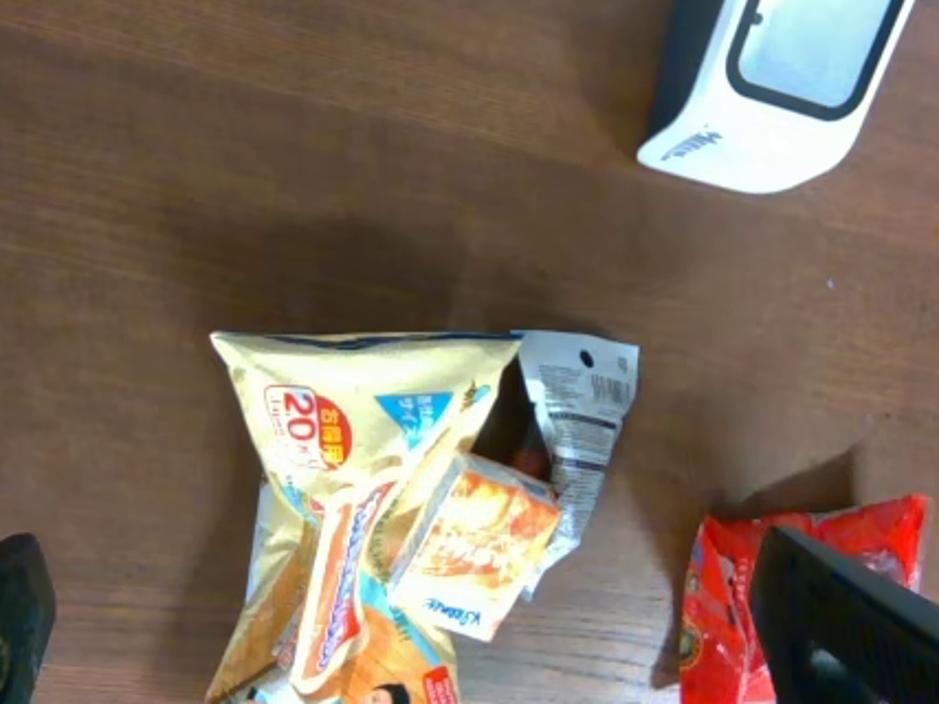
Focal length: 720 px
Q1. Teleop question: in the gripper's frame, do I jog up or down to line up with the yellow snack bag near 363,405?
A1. down

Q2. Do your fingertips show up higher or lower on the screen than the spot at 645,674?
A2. higher

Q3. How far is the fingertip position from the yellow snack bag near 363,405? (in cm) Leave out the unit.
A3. 19.0

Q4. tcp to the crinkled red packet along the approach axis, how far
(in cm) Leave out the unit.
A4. 21.5

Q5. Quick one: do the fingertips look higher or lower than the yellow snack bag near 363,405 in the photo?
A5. lower

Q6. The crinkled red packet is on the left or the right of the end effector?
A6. right

